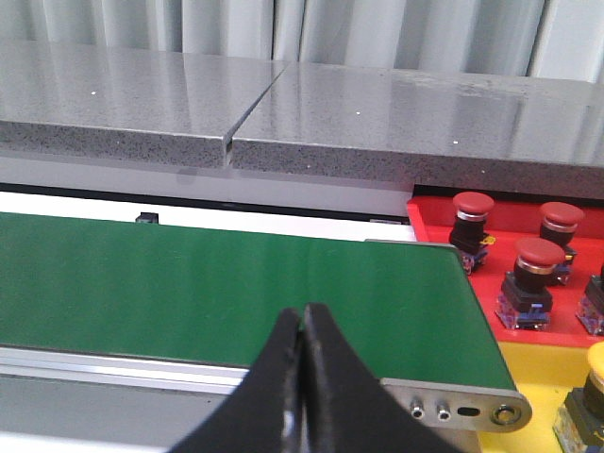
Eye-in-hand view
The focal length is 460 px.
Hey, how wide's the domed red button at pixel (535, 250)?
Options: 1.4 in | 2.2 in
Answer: 1.4 in
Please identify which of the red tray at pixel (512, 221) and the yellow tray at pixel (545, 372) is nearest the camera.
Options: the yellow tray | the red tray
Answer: the yellow tray
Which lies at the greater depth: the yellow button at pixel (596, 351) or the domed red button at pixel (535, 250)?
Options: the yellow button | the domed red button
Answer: the domed red button
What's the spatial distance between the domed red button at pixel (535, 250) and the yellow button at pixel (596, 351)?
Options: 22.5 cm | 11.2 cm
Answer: 11.2 cm
